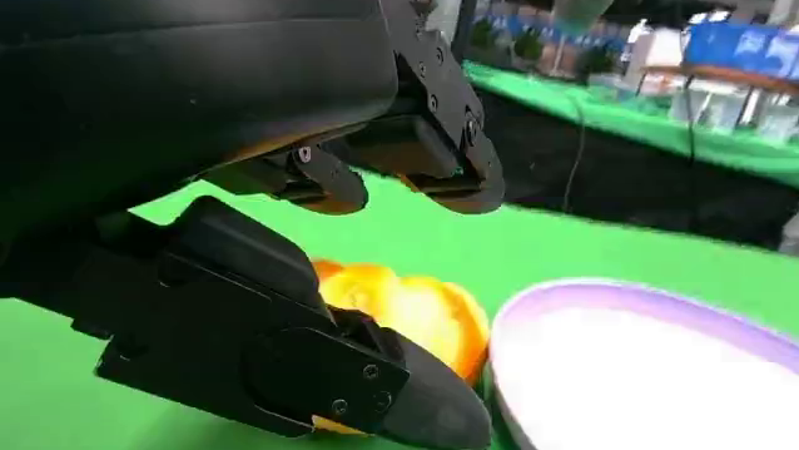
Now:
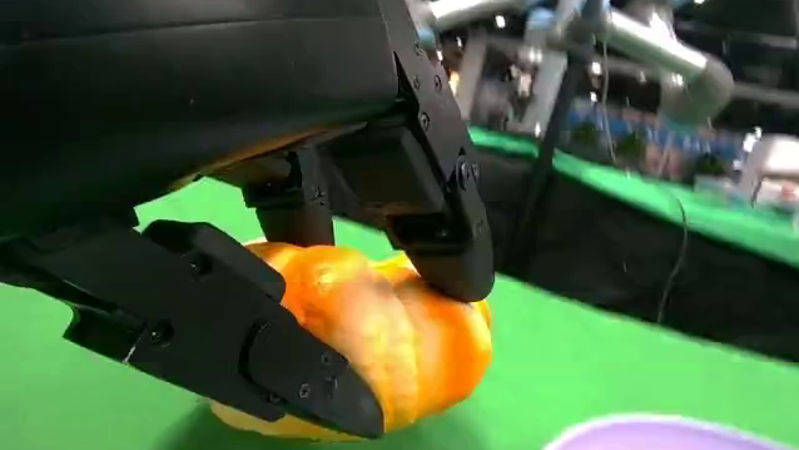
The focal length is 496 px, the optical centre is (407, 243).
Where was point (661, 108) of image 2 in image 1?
[555, 7]
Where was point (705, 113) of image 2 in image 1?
[596, 12]
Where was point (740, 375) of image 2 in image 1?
[629, 244]
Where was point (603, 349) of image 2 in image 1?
[523, 236]
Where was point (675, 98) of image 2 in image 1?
out of view
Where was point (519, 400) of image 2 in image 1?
[465, 283]
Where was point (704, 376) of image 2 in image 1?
[602, 248]
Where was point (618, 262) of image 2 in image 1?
[526, 162]
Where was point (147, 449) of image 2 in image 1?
hidden
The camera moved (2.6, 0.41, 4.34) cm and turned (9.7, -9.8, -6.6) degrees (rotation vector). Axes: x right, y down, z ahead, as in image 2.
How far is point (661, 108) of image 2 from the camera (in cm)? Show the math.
Same point in image 1: (555, 7)
Lens distortion: small
Corrected for the turn = (555, 7) rotated by (-9.7, 9.8, 6.6) degrees = (663, 114)
Disparity in y = 114 - 108 = 6 px, too small to triangulate
Depth by eye: about 140.8 cm
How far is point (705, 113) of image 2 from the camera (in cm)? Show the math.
Same point in image 1: (596, 12)
Lens distortion: small
Corrected for the turn = (596, 12) rotated by (-9.7, 9.8, 6.6) degrees = (708, 121)
Disparity in y = 121 - 113 = 8 px, too small to triangulate
Depth by eye: about 133.6 cm
